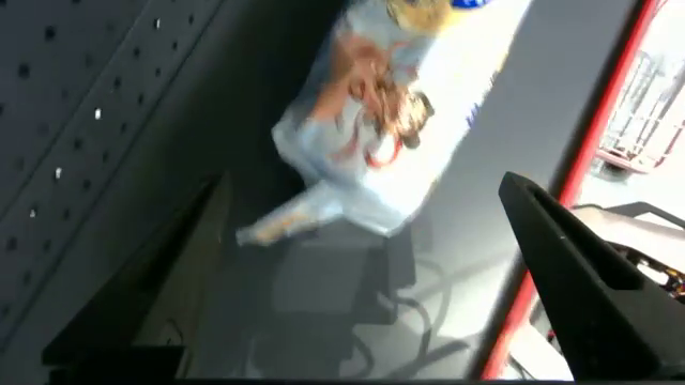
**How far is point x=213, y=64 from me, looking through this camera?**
Roughly 0.288 m

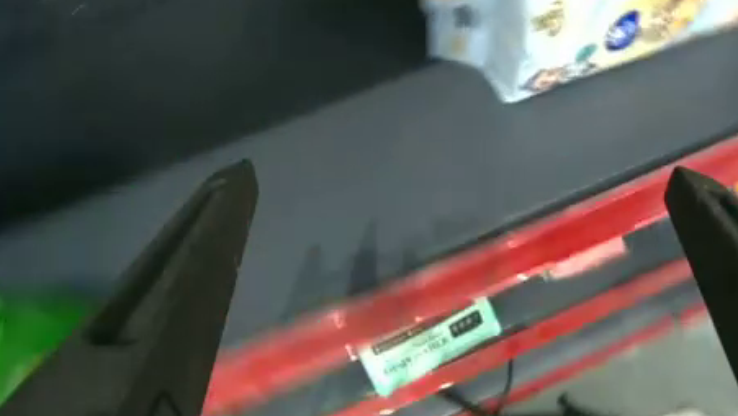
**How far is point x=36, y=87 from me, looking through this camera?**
Roughly 0.436 m

